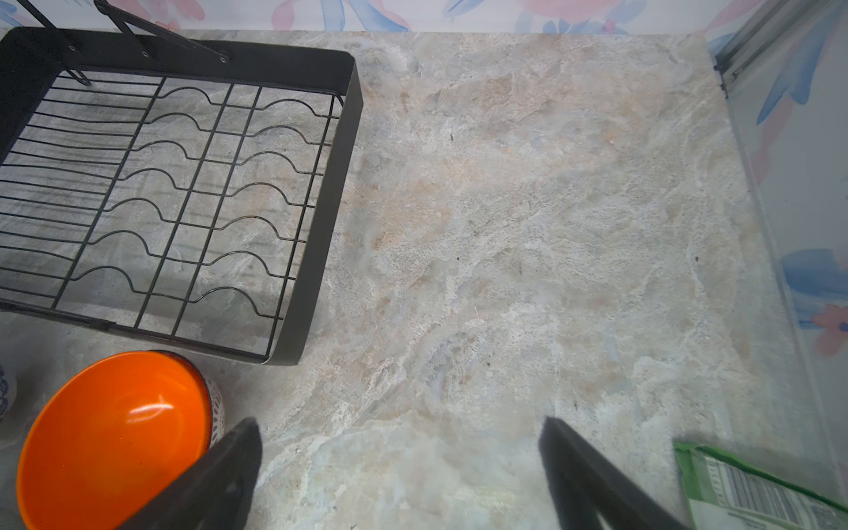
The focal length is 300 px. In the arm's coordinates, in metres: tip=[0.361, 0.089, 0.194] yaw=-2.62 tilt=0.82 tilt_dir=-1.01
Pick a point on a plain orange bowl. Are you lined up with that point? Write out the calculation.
Plain orange bowl: at (115, 436)
Where the gripper would land if lowered vertically: (408, 400)
Offset right in the picture ~ -0.227 m
Offset up in the picture ~ -0.021 m
Picture right, in the arm's axes = (cos(yaw), sin(yaw)) = (cos(-2.62), sin(-2.62)) = (-0.867, -0.498)
Picture up, in the arm's axes = (-sin(yaw), cos(yaw)) = (0.498, -0.867)
Move = offset right * picture right + offset up * picture up = -0.227 * (-0.867, -0.498) + (-0.021) * (0.498, -0.867) = (0.186, 0.131) m
Target = tip + move = (0.361, 0.089) + (0.186, 0.131) = (0.547, 0.220) m
Distance to move = sqrt(0.186**2 + 0.131**2) = 0.228 m
Lined up (within 0.02 m)? 0.228 >= 0.02, so no
